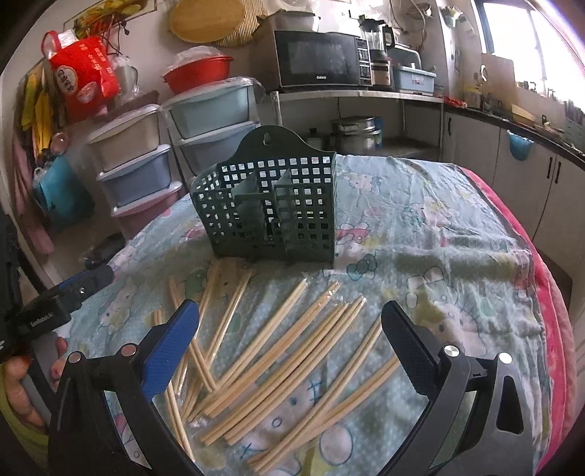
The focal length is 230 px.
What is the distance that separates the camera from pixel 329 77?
2.430 ft

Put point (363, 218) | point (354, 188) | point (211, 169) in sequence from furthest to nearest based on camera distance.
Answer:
point (354, 188) → point (363, 218) → point (211, 169)

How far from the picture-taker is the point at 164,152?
0.694m

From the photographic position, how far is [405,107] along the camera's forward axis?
130.5 centimetres

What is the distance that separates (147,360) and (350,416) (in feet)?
0.484

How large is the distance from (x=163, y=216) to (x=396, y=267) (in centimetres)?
47.6

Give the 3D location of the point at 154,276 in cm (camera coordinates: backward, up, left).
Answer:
(-29.3, -5.5, 20.6)

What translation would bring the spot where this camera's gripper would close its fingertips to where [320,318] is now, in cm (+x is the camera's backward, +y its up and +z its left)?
(-8.2, -4.0, -2.9)

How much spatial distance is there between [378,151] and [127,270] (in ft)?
4.161

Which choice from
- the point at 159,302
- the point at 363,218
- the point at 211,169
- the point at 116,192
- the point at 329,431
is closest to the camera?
the point at 329,431

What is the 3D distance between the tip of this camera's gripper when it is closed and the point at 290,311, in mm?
102

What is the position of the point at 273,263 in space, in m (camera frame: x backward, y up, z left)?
(-0.288, -0.029, 0.022)

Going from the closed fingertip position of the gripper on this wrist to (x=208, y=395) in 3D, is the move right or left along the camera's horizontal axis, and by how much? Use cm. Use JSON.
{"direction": "left", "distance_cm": 7.2}

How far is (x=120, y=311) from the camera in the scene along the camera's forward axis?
241 mm

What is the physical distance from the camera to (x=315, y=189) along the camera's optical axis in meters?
0.218

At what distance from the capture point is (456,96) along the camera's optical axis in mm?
1115

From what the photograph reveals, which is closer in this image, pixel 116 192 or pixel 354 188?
pixel 354 188

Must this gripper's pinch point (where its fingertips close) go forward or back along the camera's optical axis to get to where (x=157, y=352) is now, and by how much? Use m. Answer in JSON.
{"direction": "back", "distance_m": 0.063}

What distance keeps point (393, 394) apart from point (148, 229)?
0.512m

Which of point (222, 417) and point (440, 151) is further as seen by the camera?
point (440, 151)

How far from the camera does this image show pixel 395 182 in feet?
1.446

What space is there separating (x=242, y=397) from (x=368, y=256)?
207mm

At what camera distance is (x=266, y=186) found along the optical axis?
0.305m

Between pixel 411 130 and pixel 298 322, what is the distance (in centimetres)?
171.7

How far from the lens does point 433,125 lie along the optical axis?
3.801ft

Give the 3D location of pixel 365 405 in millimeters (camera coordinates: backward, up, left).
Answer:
(-131, -127, -58)
